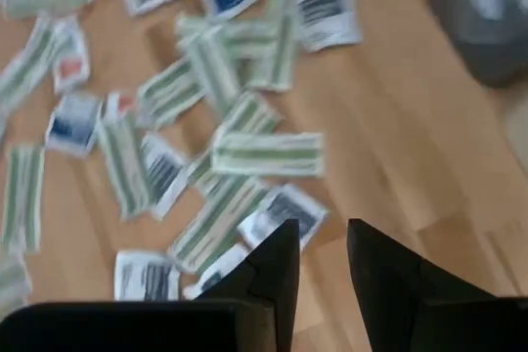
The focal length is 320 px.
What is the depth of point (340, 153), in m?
0.243
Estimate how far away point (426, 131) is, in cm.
23.9
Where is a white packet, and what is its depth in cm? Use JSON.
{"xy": [147, 273], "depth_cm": 24.4}
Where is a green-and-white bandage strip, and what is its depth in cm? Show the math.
Pixel: (205, 240)
Edge pixels: (183, 268), (256, 179)
Apparent size = √((256 − 183)² + (268 − 179)²) = 115 px
Real size ≈ 8.8 cm
Distance from the camera = focal length × real size / apparent size = 320 × 8.8 / 115 = 24.5 cm
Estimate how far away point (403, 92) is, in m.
0.245
